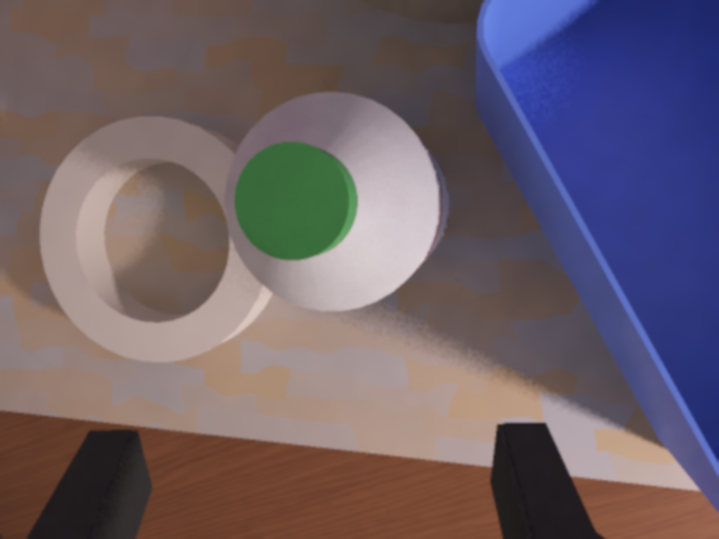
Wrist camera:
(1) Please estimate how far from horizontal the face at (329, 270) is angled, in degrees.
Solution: 53
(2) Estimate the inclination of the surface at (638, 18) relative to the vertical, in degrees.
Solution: 90
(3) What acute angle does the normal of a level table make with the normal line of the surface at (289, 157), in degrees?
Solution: 0
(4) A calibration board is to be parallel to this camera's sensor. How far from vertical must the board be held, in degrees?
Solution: 79
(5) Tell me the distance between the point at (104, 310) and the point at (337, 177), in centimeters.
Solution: 19.1
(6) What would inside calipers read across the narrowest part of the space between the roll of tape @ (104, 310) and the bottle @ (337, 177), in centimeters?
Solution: 1.0
